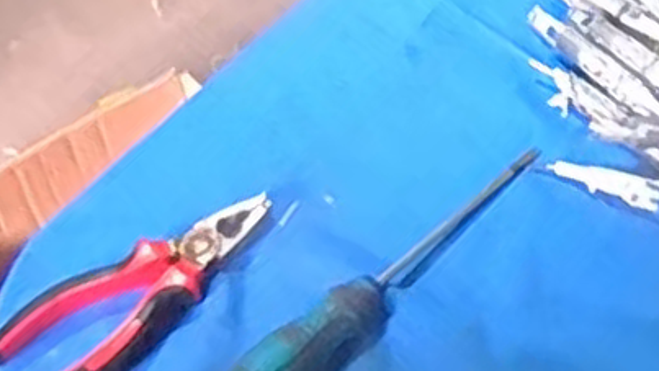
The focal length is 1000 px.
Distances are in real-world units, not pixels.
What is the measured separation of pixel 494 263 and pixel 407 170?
0.278ft

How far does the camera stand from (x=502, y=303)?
561mm

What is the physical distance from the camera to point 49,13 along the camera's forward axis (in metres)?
1.576

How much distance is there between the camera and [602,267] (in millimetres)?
573

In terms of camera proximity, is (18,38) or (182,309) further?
(18,38)

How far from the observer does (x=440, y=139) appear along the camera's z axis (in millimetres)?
631

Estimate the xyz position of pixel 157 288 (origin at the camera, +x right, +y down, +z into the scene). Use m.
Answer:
(-0.087, 0.053, 0.551)

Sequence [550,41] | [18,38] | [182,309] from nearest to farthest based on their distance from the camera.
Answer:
1. [182,309]
2. [550,41]
3. [18,38]

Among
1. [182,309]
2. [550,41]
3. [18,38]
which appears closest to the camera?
[182,309]

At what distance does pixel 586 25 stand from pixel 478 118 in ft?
0.339

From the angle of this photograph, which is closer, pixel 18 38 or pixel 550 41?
pixel 550 41

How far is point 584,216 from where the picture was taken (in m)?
0.590

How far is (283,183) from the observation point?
24.15 inches

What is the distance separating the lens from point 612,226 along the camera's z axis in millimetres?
586

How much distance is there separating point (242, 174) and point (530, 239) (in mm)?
175

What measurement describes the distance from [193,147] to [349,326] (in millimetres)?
164

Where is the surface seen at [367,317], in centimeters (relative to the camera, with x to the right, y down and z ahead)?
(2.1, 7.0, 54.1)

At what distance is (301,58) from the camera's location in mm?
670

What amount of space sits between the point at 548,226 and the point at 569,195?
0.085 ft

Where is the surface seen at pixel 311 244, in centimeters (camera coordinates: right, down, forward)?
(-0.9, 3.3, 59.0)

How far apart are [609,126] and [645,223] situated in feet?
0.211

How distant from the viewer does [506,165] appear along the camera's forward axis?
61.1 cm
